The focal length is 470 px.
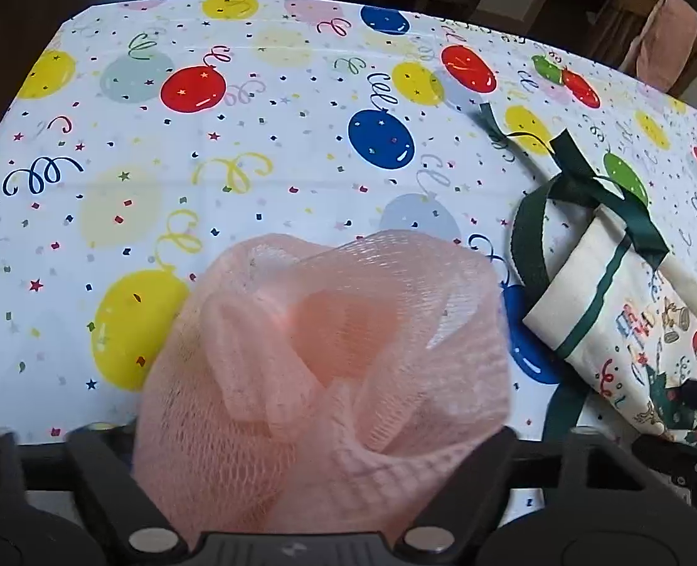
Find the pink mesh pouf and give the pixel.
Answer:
(329, 354)

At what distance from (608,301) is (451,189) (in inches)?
3.98

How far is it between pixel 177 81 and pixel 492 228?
19.0 centimetres

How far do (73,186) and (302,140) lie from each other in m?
0.116

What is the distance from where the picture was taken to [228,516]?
0.292 ft

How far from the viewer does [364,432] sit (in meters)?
0.092

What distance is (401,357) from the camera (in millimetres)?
97

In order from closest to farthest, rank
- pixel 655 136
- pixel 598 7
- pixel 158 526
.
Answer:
pixel 158 526
pixel 655 136
pixel 598 7

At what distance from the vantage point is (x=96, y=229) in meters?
0.181

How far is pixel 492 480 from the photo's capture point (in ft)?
0.247

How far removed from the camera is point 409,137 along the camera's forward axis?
0.841 feet

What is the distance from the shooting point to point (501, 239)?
0.238 meters

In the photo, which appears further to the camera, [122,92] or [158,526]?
[122,92]

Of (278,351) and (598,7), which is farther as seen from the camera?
(598,7)

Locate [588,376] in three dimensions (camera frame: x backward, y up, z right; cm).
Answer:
(-19.5, -4.2, 11.3)

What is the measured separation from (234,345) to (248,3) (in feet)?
0.947

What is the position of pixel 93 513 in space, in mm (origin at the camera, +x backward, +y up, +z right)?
(-62, -38, -41)

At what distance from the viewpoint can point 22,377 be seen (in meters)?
0.145
